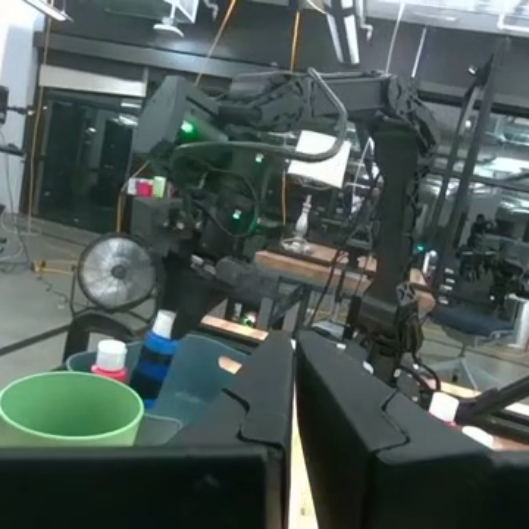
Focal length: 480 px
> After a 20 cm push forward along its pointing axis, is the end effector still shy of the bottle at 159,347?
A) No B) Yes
B
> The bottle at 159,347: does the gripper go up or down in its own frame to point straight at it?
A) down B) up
A
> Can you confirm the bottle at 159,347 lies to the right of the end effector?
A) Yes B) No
B
